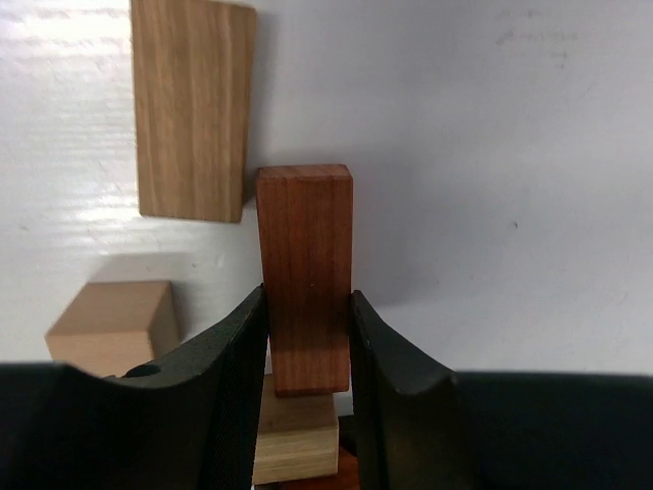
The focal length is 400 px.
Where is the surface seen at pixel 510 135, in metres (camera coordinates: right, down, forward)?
(0.063, -0.038, 0.135)

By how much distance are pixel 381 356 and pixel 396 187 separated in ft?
0.233

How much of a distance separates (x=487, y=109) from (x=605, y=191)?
61mm

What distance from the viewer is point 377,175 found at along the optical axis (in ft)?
0.445

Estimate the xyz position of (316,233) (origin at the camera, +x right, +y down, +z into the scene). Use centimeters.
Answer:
(-0.3, -0.5, 12.6)

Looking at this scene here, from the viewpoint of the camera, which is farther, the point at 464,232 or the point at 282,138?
the point at 464,232

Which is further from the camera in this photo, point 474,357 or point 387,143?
point 474,357

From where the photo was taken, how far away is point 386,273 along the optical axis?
15.4 centimetres

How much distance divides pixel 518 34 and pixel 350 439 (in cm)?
17.5

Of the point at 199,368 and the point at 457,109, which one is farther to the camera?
the point at 457,109

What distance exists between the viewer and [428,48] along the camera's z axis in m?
0.120

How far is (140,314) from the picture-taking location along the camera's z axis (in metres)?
0.125

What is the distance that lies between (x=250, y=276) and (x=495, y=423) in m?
0.123

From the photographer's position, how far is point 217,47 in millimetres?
101

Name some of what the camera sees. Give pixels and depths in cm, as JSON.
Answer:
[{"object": "reddish-brown wooden cuboid", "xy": [304, 277], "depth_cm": 13.3}, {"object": "pale wooden cube", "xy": [113, 325], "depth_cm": 12.0}, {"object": "flat light oak plank", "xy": [195, 107], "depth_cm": 10.6}]

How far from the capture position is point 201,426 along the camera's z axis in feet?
0.225

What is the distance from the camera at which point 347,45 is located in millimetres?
117

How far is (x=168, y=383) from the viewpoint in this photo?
6.3 centimetres
